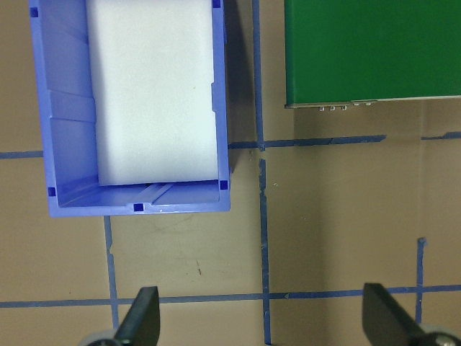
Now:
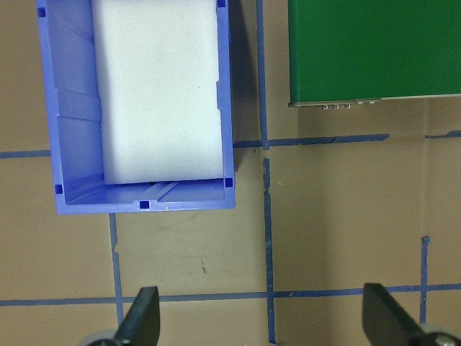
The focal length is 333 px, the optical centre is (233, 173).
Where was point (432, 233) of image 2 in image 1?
[428, 235]
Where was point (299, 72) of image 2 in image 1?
[295, 73]
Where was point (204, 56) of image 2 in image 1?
[200, 57]
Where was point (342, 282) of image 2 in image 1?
[338, 284]
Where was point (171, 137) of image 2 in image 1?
[166, 138]
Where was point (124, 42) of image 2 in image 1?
[118, 42]
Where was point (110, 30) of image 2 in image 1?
[104, 30]
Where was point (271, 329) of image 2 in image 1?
[267, 331]
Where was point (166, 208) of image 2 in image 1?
[161, 211]
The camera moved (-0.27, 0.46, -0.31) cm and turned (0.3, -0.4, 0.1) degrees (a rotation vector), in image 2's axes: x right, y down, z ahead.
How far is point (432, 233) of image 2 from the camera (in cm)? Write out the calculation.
Same point in image 1: (428, 235)
Lens distortion: small
Corrected for the turn = (428, 235) rotated by (-0.3, 0.4, -0.1) degrees = (431, 237)
Disparity in y = 237 - 233 = 4 px, too small to triangulate
Depth by eye: about 50.7 cm
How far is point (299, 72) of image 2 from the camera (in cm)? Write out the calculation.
Same point in image 1: (295, 73)
Lens distortion: small
Corrected for the turn = (295, 73) rotated by (-0.3, 0.4, -0.1) degrees = (297, 75)
Disparity in y = 75 - 72 = 3 px, too small to triangulate
Depth by eye: about 41.5 cm
